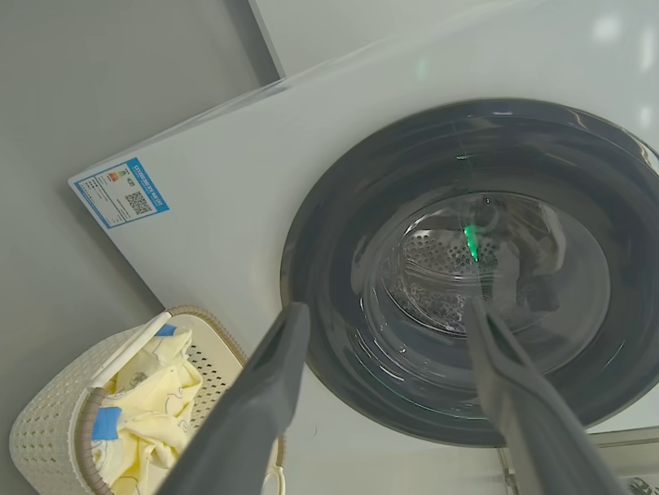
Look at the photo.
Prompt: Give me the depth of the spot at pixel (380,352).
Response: 0.556 metres.

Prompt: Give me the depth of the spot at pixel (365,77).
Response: 0.370 metres.

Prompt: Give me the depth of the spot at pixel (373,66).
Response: 0.364 metres.

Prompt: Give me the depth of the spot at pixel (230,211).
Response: 0.460 metres.

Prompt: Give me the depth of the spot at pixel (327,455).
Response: 0.650 metres.

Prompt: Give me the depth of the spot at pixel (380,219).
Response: 0.445 metres.

